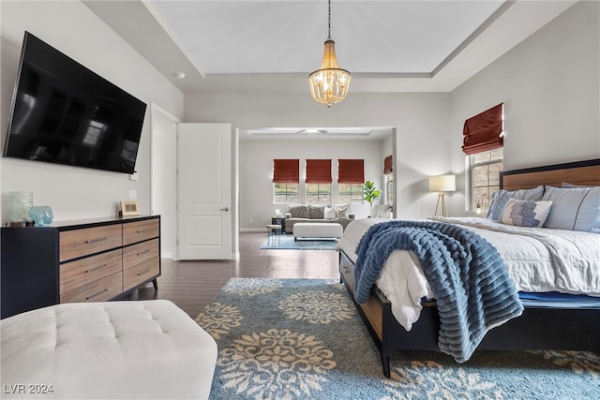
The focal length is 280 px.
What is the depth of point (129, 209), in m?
3.148
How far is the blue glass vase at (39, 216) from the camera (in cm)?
197.8
